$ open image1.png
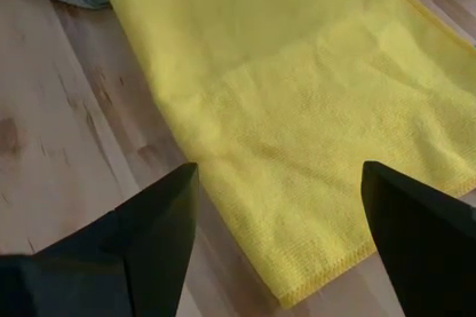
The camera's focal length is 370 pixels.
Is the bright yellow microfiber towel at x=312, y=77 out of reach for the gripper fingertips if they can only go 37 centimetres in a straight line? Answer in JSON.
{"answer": false}
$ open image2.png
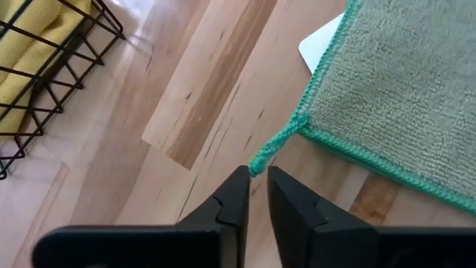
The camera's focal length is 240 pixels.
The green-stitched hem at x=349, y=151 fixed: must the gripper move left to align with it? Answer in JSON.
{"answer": false}
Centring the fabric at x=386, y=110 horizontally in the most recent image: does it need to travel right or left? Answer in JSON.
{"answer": "left"}
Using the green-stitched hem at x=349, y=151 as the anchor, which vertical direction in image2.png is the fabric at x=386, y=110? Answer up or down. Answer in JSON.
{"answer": "up"}
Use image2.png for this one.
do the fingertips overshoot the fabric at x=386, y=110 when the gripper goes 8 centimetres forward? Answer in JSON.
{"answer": true}
